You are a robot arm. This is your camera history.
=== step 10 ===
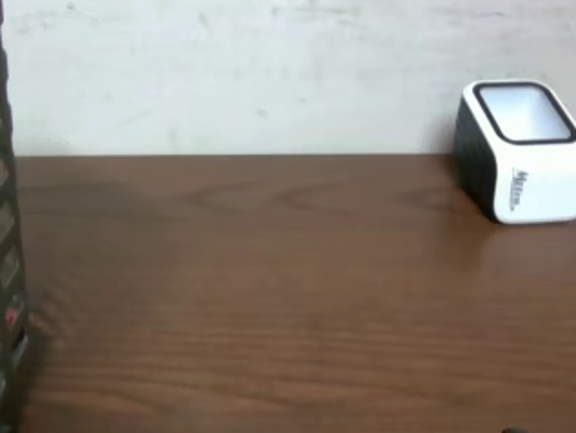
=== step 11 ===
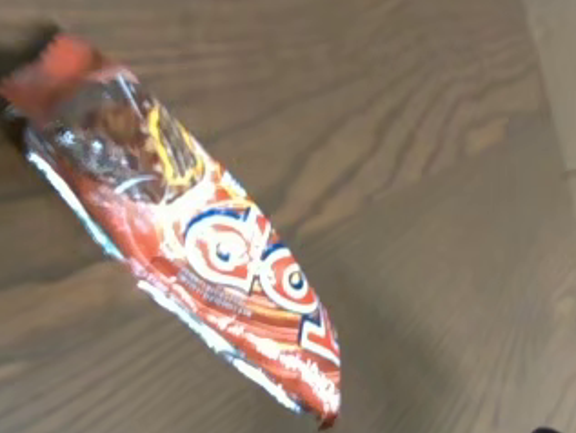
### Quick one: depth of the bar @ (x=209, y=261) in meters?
The camera is 0.198 m from the bar @ (x=209, y=261).

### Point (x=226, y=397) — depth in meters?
0.215 m from the camera.

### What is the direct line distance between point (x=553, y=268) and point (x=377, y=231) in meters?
Roughly 0.315 m in a straight line.

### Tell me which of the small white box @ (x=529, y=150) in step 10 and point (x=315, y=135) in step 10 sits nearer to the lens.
The small white box @ (x=529, y=150) in step 10 is nearer the lens.

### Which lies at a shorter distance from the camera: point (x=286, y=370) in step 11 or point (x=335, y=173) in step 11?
Point (x=286, y=370) in step 11 is closest.

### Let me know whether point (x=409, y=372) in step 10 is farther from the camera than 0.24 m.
Yes

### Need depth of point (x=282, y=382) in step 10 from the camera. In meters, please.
0.335 m.

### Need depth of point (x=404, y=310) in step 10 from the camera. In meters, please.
Roughly 0.397 m from the viewpoint.

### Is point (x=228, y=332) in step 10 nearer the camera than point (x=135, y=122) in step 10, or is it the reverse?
Pretty sure it's point (x=228, y=332) in step 10.

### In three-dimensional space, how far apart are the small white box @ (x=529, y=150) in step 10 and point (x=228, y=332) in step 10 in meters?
It's about 0.280 m.

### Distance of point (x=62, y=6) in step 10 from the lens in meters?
0.526 m, roughly.

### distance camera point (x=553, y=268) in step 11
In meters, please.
That's 0.559 m.

